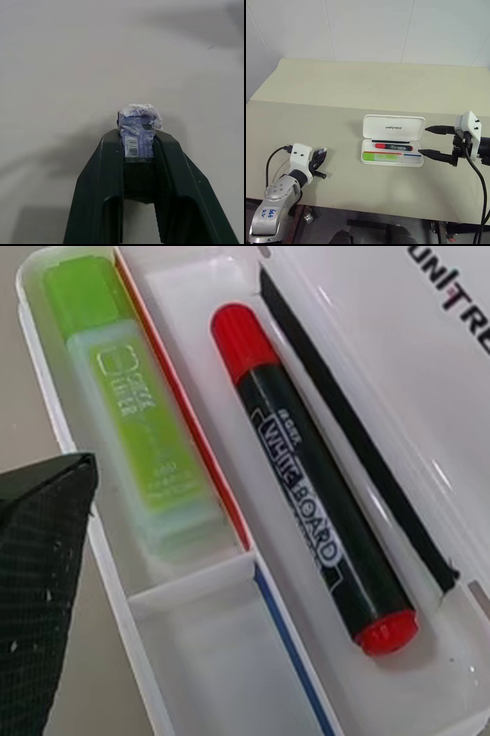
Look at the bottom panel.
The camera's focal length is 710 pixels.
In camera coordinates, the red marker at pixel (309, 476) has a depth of twenty centimetres.
